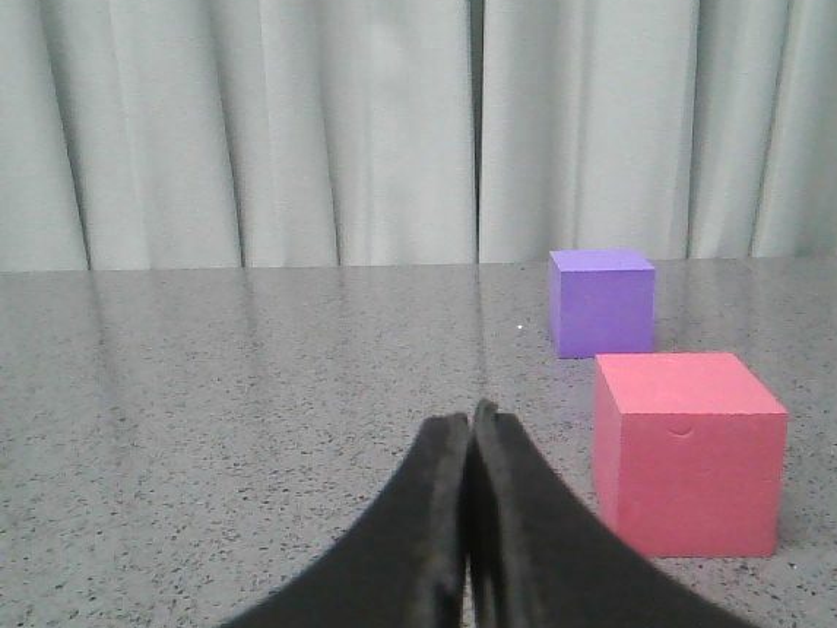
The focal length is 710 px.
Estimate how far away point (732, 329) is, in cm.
52.6
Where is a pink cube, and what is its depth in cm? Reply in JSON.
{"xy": [690, 430], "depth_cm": 26.0}
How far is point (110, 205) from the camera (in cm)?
71.6
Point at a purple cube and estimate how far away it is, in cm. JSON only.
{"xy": [599, 288], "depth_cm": 45.9}
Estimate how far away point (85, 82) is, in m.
0.687
